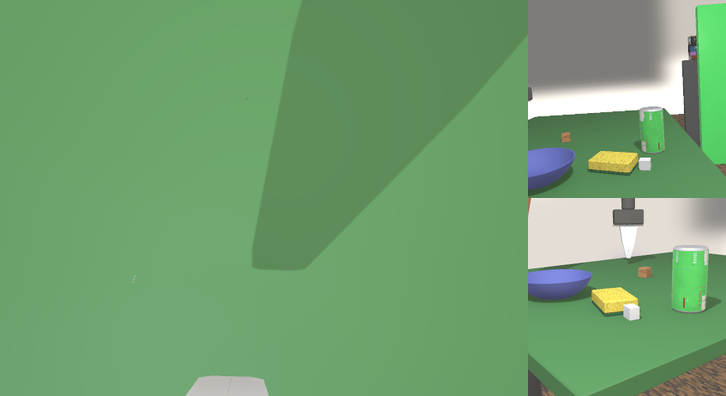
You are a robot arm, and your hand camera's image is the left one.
- Range to the spot at <451, 276> (inches)? Format: JSON
- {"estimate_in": 4.0}
- Give me the depth of the spot at <152, 391>. (in inches) Format: JSON
- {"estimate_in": 4.6}
- How far does the camera sit from the spot at <527, 43> (inches)? Format: JSON
- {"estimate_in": 3.4}
- Tell me the distance from the camera to the spot at <481, 360>. (in inches) Format: JSON
- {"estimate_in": 4.3}
